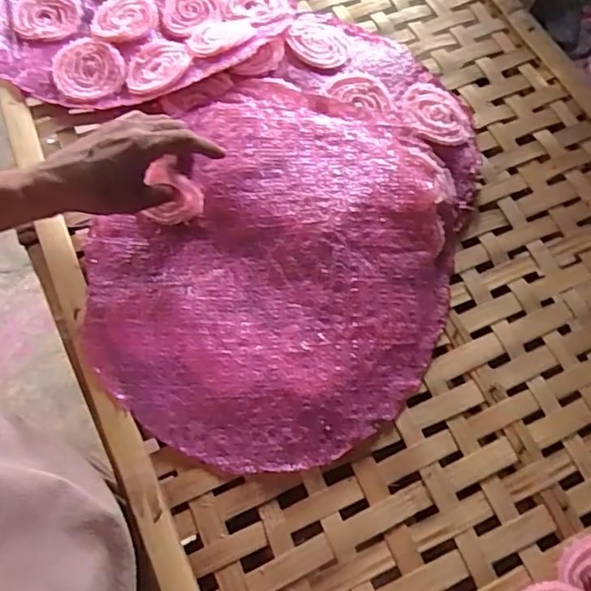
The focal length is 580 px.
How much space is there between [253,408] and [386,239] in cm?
19.4

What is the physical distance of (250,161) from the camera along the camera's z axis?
1.809 feet

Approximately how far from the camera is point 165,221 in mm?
546

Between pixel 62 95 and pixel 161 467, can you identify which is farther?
pixel 62 95

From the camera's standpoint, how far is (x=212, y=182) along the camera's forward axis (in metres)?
0.55

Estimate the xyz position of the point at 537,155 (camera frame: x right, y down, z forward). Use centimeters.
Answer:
(25.6, -14.9, 61.6)

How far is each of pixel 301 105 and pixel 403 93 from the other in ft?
0.37

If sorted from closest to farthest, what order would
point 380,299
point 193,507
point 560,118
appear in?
point 193,507
point 380,299
point 560,118

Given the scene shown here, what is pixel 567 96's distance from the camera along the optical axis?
0.64m

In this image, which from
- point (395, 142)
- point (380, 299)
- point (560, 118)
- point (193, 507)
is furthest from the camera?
point (560, 118)

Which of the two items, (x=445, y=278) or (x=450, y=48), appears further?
(x=450, y=48)

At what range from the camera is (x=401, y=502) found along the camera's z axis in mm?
471

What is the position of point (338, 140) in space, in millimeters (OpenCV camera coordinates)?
(42, -152, 571)

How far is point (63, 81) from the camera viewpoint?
0.60 metres

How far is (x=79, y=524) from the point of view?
0.40m

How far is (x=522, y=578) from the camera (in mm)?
453

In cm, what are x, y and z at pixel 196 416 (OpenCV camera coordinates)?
(-8.2, 10.1, 48.2)

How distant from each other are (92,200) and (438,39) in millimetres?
444

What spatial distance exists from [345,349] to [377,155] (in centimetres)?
19.6

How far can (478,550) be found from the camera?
1.505 ft

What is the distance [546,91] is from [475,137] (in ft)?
0.36

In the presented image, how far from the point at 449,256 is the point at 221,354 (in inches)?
9.33

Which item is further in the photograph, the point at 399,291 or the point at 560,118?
the point at 560,118
